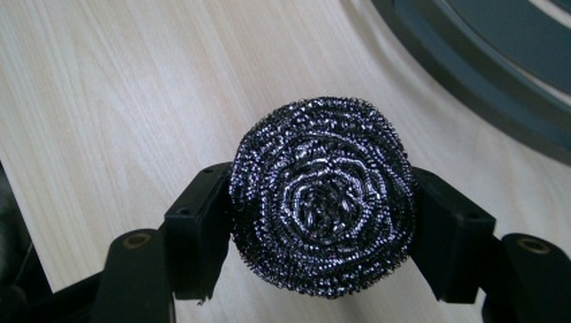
Question: Which one's further back, pixel (x=501, y=108) or the dark steel-wool scourer at (x=321, y=195)? Answer in a sentence.
Answer: My answer is pixel (x=501, y=108).

Question: how far apart the dark steel-wool scourer at (x=321, y=195) and pixel (x=373, y=190)
Tell me briefly.
Answer: Close to 0.012 m.

Question: Is pixel (x=222, y=182) at a shallower depth than pixel (x=391, y=285)? Return a boolean.
Answer: true

Question: how far between pixel (x=222, y=182) and pixel (x=391, y=285)
Tell me briefly.
Answer: About 0.119 m apart.

Question: i need the depth for pixel (x=152, y=96)
Tell me briefly.
Answer: 0.168 m, roughly.

Question: Are the camera and pixel (x=373, y=190) separated by more than 0.03 m? Return a boolean.
Answer: true

Question: How much distance separates the camera from pixel (x=554, y=236)? Tell me briefly.
Answer: Maybe 0.149 m.

